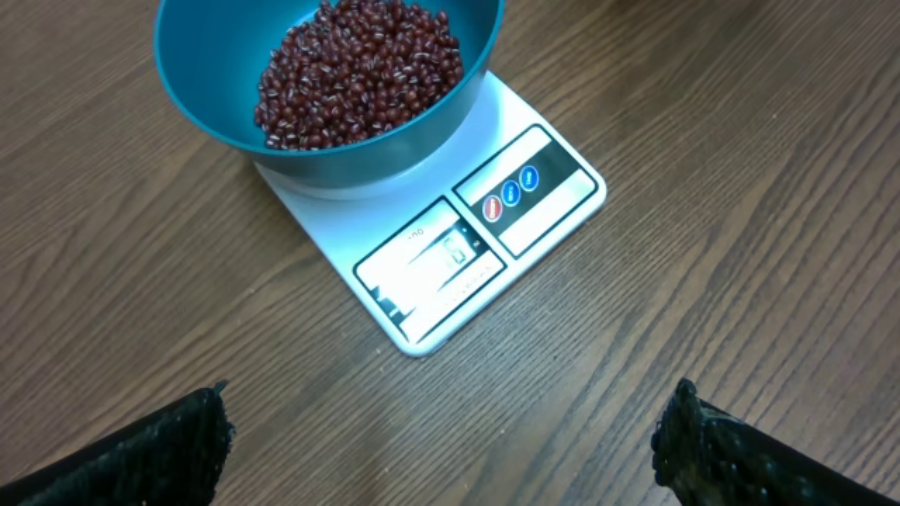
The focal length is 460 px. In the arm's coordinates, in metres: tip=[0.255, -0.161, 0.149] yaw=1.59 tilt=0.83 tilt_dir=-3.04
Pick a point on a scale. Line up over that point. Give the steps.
Scale: at (429, 236)
Spot straight below the gripper: (474, 425)
Offset right in the picture ≈ -0.023 m
Offset up in the picture ≈ 0.099 m
Picture right, in the arm's axes = (cos(yaw), sin(yaw)) = (cos(1.59), sin(1.59)) = (-0.019, 1.000)
Picture up, in the arm's axes = (-sin(yaw), cos(yaw)) = (-1.000, -0.019)
Move = offset right × picture right + offset up × picture up = -0.023 × (-0.019, 1.000) + 0.099 × (-1.000, -0.019) = (-0.099, -0.025) m
Target = tip + move = (0.255, -0.161) + (-0.099, -0.025) = (0.156, -0.186) m
Distance to move = √((-0.099)² + (-0.025)²) = 0.102 m
Lined up already (within 0.02 m)? 0.102 ≥ 0.02, so no
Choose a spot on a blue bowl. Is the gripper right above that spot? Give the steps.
Blue bowl: at (217, 34)
Spot straight below the gripper: (474, 425)
Offset right in the picture ≈ -0.136 m
Offset up in the picture ≈ 0.200 m
Picture right, in the arm's axes = (cos(yaw), sin(yaw)) = (cos(1.59), sin(1.59)) = (-0.019, 1.000)
Picture up, in the arm's axes = (-sin(yaw), cos(yaw)) = (-1.000, -0.019)
Move = offset right × picture right + offset up × picture up = -0.136 × (-0.019, 1.000) + 0.200 × (-1.000, -0.019) = (-0.197, -0.140) m
Target = tip + move = (0.255, -0.161) + (-0.197, -0.140) = (0.058, -0.301) m
Distance to move = √((-0.197)² + (-0.140)²) = 0.242 m
Lined up (within 0.02 m)? 0.242 ≥ 0.02, so no
